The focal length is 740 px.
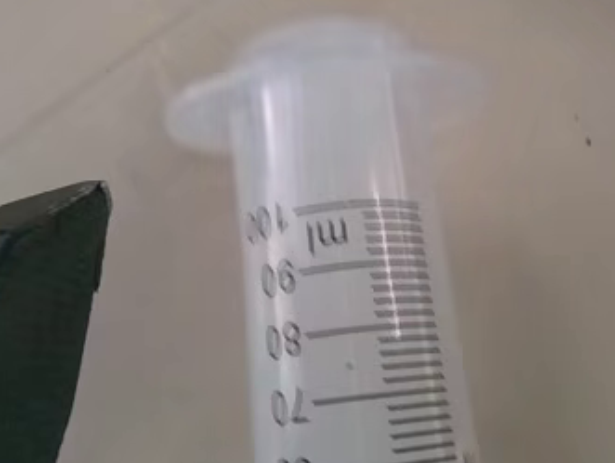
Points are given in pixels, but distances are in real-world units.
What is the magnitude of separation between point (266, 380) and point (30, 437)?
5.0 centimetres

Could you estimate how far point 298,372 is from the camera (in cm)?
11.4

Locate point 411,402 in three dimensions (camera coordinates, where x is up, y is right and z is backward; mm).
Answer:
(-25, 15, -110)

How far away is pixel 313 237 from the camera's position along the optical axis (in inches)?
4.69

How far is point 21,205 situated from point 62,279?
0.01 metres

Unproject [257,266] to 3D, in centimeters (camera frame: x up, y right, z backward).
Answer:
(-0.6, -0.8, -12.3)

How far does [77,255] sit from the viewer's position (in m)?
0.09

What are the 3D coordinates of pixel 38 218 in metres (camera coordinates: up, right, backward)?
(0.001, -0.029, -0.079)

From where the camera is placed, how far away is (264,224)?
124mm

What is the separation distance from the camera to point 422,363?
0.11 metres

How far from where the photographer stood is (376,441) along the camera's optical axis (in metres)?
0.11

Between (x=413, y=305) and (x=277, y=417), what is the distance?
2.7 centimetres

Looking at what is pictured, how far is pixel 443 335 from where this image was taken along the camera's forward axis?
0.382ft

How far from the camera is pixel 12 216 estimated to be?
81 mm

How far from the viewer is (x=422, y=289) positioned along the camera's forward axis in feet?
0.39
